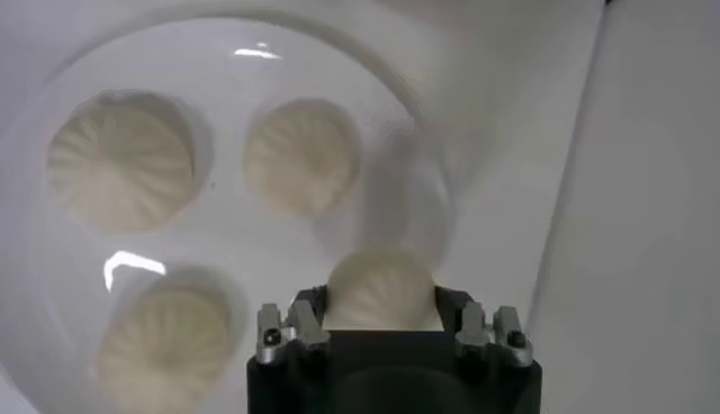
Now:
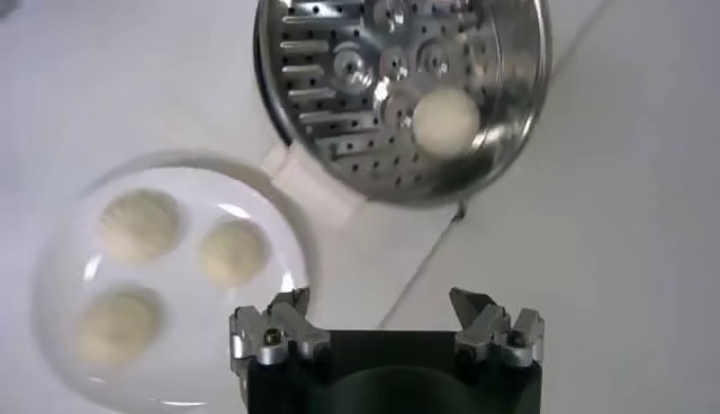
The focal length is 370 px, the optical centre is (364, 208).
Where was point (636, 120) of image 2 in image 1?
out of view
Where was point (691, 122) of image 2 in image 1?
out of view
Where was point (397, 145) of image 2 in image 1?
out of view
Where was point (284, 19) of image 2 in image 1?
out of view
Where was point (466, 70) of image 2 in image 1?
out of view
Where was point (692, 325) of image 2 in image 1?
out of view
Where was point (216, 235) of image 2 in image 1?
[262, 142]
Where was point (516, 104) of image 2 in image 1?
out of view
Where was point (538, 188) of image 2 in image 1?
out of view
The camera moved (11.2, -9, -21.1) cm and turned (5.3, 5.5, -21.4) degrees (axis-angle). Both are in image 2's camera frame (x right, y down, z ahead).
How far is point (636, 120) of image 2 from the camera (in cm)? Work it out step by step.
In image 1: out of view, so can't triangulate
Depth ≈ 73.5 cm
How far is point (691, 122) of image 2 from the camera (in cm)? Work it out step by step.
In image 1: out of view, so can't triangulate
Depth ≈ 79.6 cm
